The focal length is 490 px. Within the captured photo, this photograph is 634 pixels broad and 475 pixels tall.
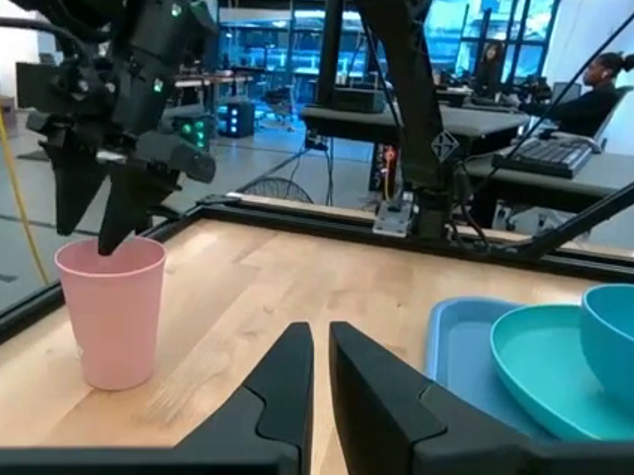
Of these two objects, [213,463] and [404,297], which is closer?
[213,463]

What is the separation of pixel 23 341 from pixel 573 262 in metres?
0.736

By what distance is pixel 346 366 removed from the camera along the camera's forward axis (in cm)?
8.7

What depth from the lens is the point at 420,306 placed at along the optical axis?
0.596 metres

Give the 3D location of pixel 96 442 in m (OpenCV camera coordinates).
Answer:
(-0.162, 0.151, 0.335)

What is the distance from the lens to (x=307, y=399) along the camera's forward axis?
0.072 m

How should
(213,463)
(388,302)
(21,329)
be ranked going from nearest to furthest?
(213,463)
(21,329)
(388,302)

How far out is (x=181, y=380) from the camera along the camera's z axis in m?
0.414

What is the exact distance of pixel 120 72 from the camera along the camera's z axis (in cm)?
35.3

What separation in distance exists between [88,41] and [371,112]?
40.27 inches

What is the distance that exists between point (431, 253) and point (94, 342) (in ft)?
1.771

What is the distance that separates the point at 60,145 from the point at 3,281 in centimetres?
277.8

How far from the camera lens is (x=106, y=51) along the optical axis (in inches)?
13.91

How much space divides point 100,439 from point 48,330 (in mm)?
169

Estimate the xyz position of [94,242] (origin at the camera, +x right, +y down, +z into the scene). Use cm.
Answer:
(-18.8, 0.4, 39.3)

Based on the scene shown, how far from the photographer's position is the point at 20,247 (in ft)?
10.077

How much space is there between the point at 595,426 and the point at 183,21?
45.8 centimetres

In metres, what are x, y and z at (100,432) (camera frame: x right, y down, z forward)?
(-0.164, 0.148, 0.347)

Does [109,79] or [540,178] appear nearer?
[109,79]

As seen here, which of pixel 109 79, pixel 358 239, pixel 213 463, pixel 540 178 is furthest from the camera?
pixel 540 178

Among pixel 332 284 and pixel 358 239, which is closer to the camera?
pixel 332 284

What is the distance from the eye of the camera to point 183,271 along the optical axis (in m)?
0.623

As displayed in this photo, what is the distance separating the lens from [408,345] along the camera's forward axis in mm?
511
